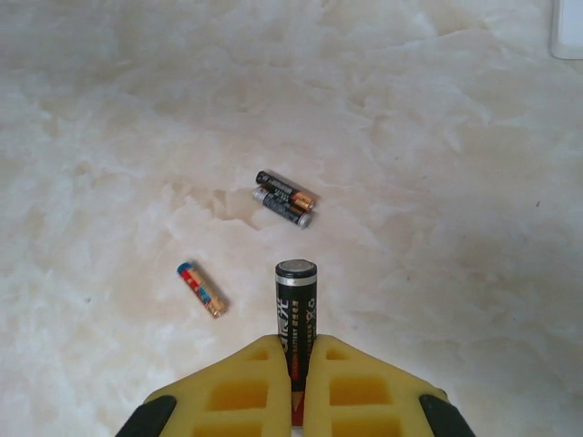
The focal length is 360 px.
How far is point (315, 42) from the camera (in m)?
0.274
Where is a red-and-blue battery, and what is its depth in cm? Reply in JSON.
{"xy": [201, 289], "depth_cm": 22.3}
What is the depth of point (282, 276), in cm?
8.2
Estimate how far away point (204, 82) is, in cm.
29.0
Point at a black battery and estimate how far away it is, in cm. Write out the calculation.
Pixel: (296, 291)
Opposite edges: (296, 259), (296, 411)
Apparent size = 411 - 259 = 152 px
Actual size ~ 3.7 cm
Depth = focal length * actual size / apparent size = 360 * 3.7 / 152 = 8.8 cm
